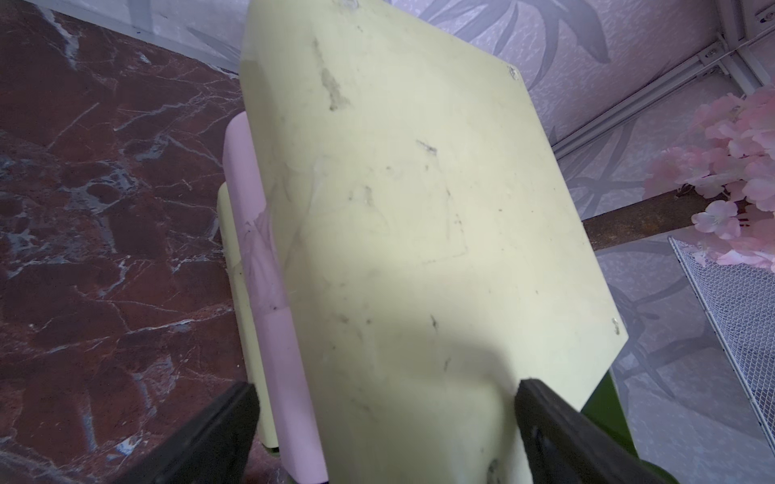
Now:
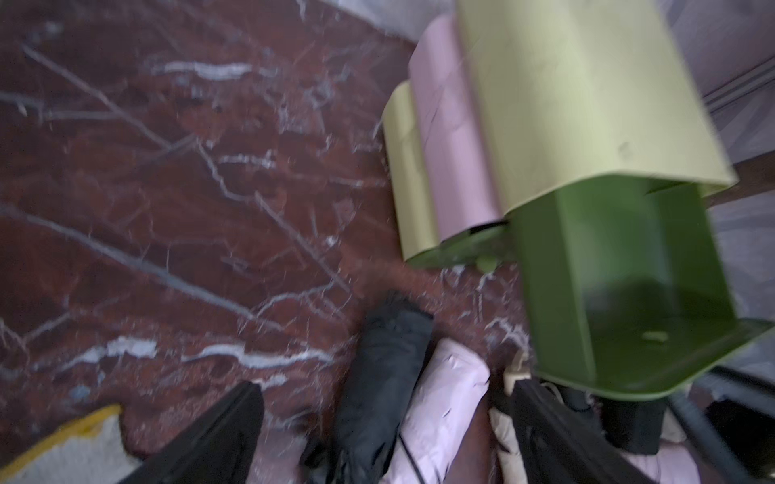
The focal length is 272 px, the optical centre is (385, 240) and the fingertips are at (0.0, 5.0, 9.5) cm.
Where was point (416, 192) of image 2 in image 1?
[257, 353]
